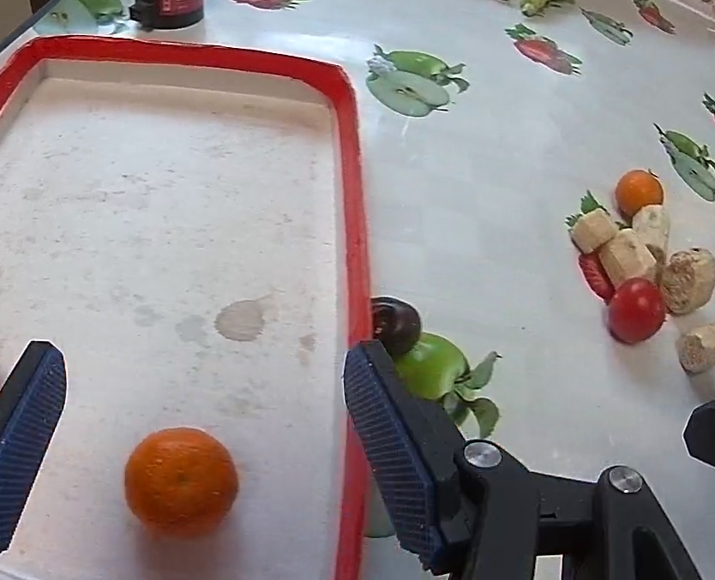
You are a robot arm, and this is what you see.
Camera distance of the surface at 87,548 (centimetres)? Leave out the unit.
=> 14.8
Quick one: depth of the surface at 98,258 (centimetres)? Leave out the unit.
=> 21.4
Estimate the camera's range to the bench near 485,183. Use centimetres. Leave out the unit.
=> 30.8
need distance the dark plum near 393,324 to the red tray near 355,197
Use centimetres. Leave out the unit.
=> 6.8
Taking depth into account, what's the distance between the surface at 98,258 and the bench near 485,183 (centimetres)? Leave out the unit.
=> 22.0
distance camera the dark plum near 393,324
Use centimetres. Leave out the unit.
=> 20.6
